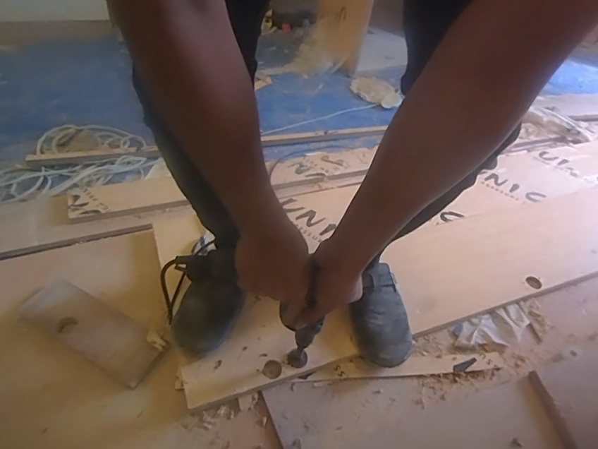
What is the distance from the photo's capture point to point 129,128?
4.385ft

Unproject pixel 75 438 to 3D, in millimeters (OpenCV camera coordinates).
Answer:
(-335, 321, 605)

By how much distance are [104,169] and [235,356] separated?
678 mm

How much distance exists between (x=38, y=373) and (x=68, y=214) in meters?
0.387

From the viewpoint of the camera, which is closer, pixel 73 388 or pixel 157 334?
pixel 73 388

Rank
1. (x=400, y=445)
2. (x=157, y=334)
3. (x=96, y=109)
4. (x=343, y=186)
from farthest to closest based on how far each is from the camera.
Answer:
(x=96, y=109)
(x=343, y=186)
(x=157, y=334)
(x=400, y=445)

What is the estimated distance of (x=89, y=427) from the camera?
61.8cm

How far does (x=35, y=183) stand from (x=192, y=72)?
3.132ft

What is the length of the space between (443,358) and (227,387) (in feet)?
1.353

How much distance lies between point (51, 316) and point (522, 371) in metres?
0.898

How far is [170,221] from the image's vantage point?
936 millimetres

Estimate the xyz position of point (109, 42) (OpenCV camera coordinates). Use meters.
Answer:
(-0.789, -0.759, 1.679)

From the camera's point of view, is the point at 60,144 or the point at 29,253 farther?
the point at 60,144

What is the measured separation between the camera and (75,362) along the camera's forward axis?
26.92 inches

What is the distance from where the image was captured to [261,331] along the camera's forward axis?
750mm

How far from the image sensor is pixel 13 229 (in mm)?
875

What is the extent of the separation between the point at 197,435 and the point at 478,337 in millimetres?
566

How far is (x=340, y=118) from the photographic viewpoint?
4.821ft

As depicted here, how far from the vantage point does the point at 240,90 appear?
339mm

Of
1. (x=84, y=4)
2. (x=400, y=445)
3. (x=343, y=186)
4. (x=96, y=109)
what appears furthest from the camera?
(x=84, y=4)

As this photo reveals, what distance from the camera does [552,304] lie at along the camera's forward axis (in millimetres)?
895

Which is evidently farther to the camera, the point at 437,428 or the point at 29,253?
the point at 29,253

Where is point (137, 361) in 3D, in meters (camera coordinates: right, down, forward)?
(-0.278, 0.236, 0.696)
